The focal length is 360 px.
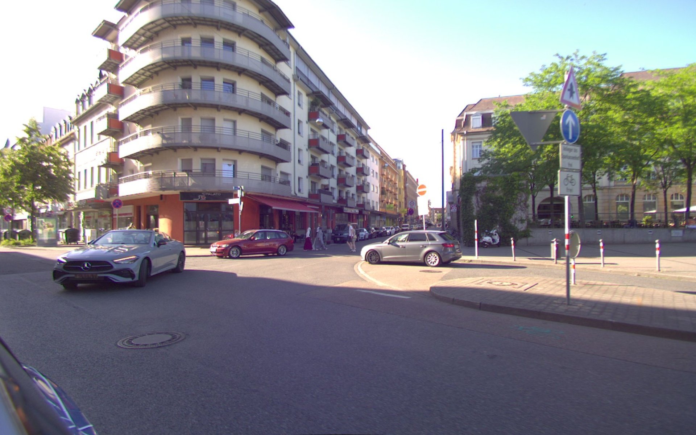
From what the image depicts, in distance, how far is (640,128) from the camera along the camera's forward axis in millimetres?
27959

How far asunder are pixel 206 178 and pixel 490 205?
1974 centimetres

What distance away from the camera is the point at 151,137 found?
24.5 m

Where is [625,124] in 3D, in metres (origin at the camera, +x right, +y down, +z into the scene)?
(19.02, -5.97, 24.32)

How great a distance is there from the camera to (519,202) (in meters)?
25.4

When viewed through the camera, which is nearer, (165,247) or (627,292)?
(627,292)

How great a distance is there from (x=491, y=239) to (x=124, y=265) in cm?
2202

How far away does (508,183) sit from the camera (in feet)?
83.8

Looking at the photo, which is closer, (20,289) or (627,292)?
(627,292)

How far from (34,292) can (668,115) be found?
34.9 meters

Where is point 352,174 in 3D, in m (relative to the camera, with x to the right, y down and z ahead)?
(1.48, -6.12, 55.07)

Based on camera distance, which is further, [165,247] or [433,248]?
[433,248]

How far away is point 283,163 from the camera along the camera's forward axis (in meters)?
32.1

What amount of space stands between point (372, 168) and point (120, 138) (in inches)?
1804

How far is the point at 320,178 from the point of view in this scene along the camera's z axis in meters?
40.7

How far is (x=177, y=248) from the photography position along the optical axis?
11479 millimetres

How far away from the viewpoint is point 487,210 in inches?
1017

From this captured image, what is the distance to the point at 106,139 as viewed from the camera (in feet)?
113

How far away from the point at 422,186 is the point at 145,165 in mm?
22367

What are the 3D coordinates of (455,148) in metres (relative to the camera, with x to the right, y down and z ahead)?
(21.61, -12.59, 69.41)

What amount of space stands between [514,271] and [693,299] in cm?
519

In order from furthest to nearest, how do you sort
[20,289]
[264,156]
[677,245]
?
[264,156]
[677,245]
[20,289]

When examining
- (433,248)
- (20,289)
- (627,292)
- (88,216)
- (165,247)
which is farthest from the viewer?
(88,216)
